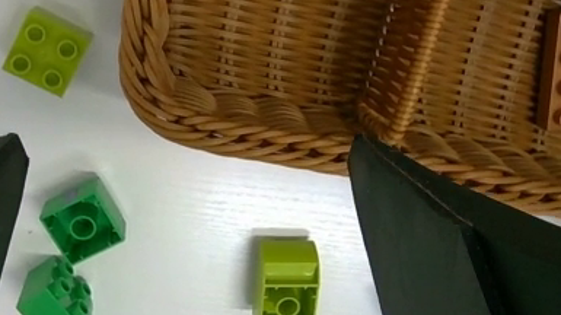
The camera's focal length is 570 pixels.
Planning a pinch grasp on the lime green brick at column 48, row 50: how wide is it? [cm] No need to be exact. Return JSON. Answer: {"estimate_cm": 3}
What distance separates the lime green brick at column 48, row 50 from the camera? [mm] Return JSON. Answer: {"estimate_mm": 267}
